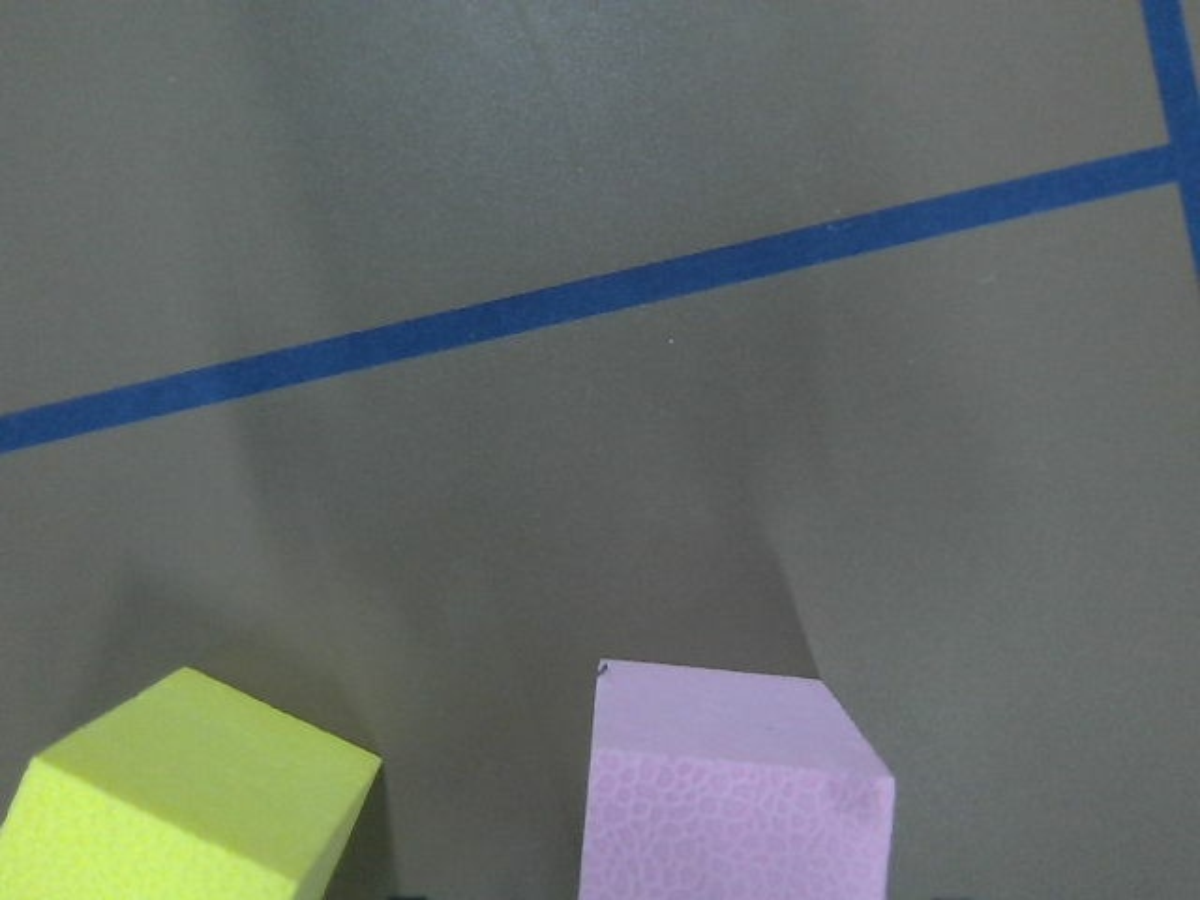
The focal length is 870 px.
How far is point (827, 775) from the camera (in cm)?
16.9
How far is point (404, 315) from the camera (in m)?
0.232
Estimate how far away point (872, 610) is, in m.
0.233
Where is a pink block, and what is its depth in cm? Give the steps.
Position in the image: (739, 788)
Endpoints: (589, 779), (893, 804)
Size in pixels = sqrt((893 - 589)^2 + (804 - 779)^2) = 305 px
True size ≈ 6.0 cm
Distance = focal length * true size / size in pixels = 870 * 6.0 / 305 = 17.1 cm
